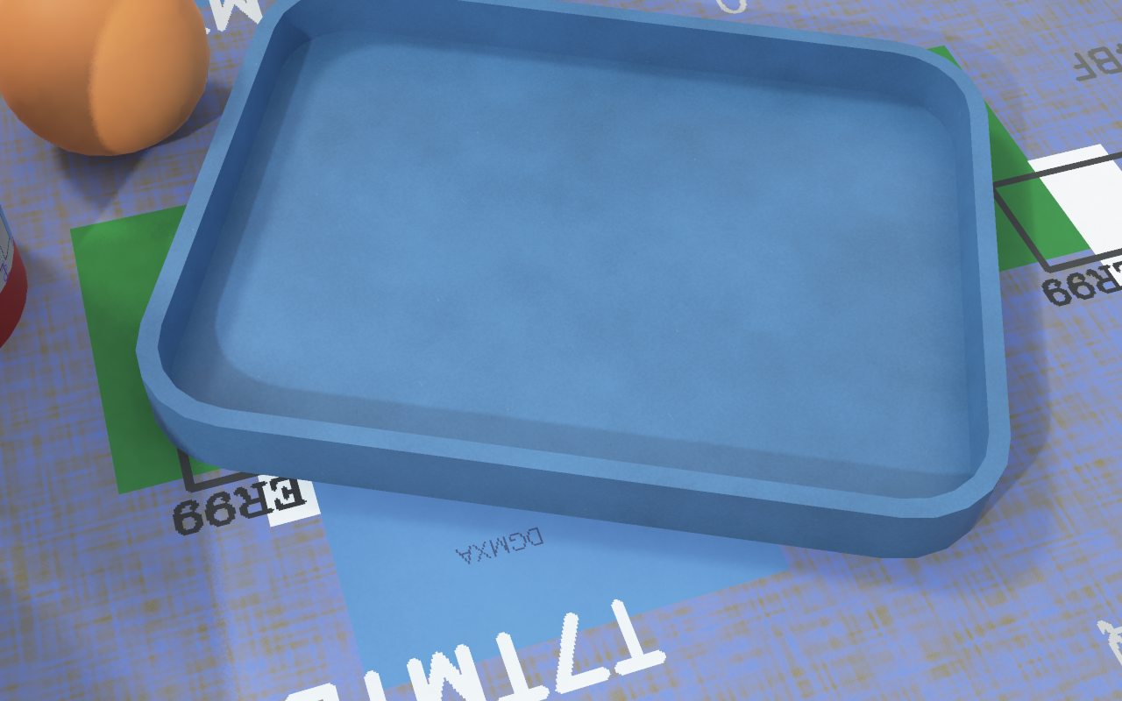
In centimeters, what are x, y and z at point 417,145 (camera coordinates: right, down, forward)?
(-4.3, -6.1, 43.0)

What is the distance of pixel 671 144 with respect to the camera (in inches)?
17.13

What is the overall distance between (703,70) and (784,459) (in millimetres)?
146

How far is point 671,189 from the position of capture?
42.4 centimetres

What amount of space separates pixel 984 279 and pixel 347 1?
21.2 cm

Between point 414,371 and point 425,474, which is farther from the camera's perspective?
point 414,371

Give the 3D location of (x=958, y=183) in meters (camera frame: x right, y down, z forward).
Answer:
(0.118, -0.050, 0.427)

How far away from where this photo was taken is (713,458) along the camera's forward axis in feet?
1.206

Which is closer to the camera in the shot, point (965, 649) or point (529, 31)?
point (965, 649)

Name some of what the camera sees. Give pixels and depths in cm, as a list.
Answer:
- tray (595, 272): 40.3 cm

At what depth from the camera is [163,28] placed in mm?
394

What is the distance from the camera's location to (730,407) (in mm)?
377

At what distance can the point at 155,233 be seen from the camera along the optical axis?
0.409 m

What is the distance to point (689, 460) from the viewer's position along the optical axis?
367 mm

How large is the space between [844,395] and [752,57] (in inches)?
4.88

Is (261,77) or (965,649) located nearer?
(965,649)

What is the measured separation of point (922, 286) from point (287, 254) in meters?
0.179

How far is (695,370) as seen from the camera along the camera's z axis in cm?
38.4
